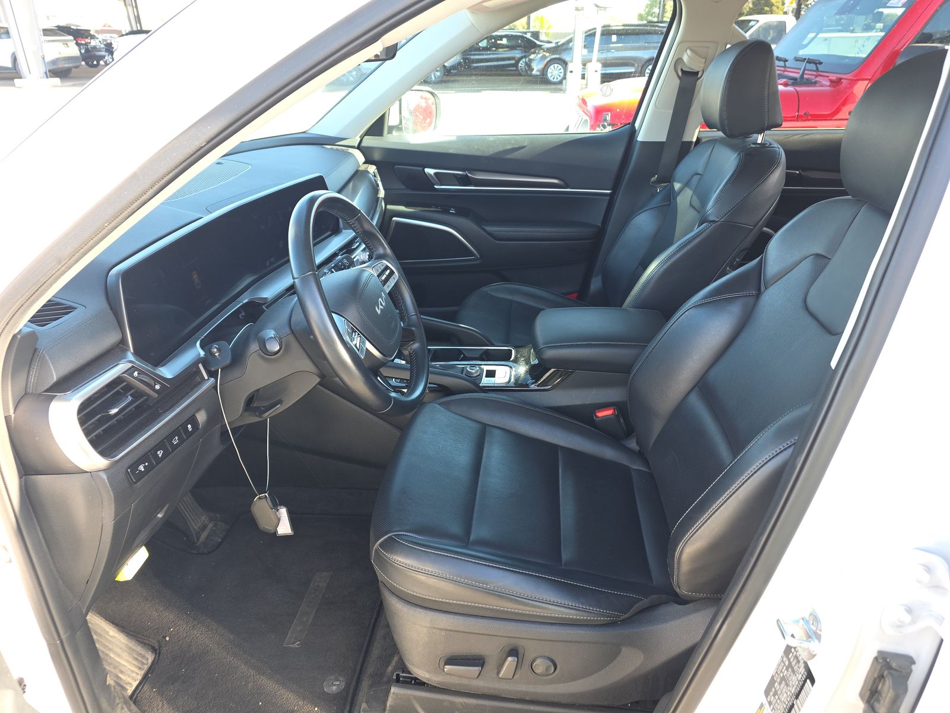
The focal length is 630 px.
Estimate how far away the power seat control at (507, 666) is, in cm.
96.5
